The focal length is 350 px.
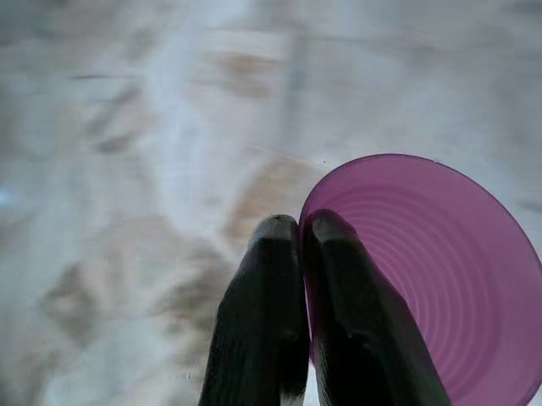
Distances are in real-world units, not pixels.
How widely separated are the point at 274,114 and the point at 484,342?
89.9 cm

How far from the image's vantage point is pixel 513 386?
9.0 centimetres

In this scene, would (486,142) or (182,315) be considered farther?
(182,315)

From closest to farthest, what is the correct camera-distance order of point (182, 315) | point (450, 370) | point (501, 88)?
point (450, 370)
point (501, 88)
point (182, 315)

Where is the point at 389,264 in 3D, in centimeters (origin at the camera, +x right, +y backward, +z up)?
(4.6, -13.7, -2.5)

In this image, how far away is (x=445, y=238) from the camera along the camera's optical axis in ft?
0.418

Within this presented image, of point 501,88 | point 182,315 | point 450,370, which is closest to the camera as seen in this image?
point 450,370

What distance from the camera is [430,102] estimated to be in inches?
31.42

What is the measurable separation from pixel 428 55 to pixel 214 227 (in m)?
0.706

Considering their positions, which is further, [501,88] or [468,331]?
[501,88]

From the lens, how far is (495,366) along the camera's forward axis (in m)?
0.098

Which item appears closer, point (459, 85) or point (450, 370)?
point (450, 370)

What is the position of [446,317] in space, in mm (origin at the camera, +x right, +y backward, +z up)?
(62, -123, -42)

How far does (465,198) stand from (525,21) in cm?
94.1

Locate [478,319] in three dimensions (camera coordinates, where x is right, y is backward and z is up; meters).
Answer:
(0.067, -0.113, -0.039)

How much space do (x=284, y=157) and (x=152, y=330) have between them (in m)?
0.621

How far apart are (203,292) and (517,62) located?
967 mm

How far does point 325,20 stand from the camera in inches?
36.75

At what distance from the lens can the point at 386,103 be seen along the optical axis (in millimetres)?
822

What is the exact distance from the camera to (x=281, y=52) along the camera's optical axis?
98.8 centimetres

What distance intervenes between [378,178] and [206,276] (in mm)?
917

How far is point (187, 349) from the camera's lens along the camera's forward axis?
36.16 inches

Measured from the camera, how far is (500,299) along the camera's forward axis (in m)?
0.106
